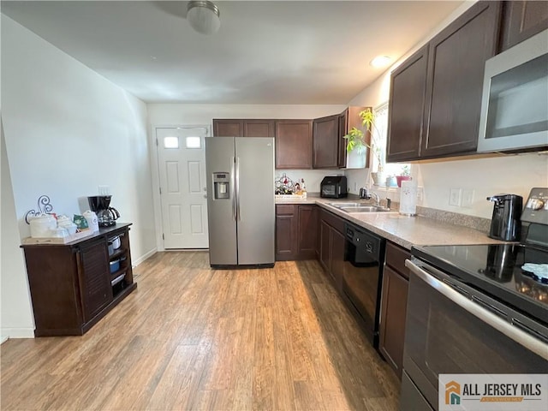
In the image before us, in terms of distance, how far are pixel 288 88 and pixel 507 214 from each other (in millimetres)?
2719

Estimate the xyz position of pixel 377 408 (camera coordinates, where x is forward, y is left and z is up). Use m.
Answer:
(1.29, -0.58, -1.14)

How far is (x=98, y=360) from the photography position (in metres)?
1.65

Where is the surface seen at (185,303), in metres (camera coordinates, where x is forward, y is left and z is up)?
(2.38, 0.92, -1.01)

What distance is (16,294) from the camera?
1.84m

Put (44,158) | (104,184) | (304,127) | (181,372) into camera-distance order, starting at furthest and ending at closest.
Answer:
(304,127) → (104,184) → (44,158) → (181,372)

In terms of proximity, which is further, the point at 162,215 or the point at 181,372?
the point at 162,215

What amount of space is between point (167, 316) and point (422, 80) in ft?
9.22

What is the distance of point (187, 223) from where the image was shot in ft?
13.3

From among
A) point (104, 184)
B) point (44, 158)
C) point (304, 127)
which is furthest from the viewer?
point (304, 127)

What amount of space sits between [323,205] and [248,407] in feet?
7.08

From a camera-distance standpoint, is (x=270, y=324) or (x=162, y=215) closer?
(x=270, y=324)

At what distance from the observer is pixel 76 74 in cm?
237

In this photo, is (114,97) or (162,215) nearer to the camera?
(114,97)

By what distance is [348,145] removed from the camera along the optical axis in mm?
2883

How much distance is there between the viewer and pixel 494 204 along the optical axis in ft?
4.25

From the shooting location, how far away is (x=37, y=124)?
1923mm

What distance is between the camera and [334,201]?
3.27m

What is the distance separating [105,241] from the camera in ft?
7.25

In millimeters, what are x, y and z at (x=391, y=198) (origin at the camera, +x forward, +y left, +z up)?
(2576, -1317, 81)

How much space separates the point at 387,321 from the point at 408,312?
40 cm

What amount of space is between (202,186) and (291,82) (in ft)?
7.14

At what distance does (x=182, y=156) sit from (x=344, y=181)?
2.75 meters
